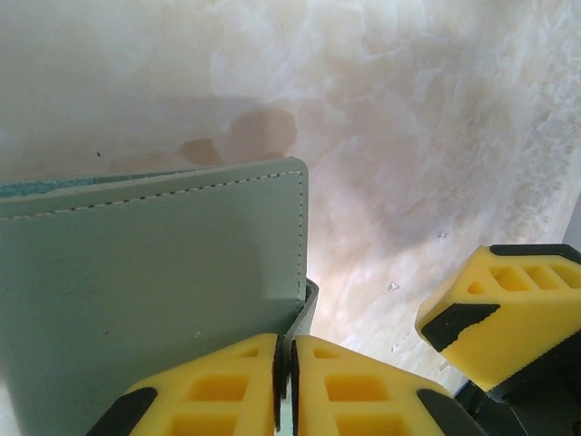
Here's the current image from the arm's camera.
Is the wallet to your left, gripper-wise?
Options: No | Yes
Yes

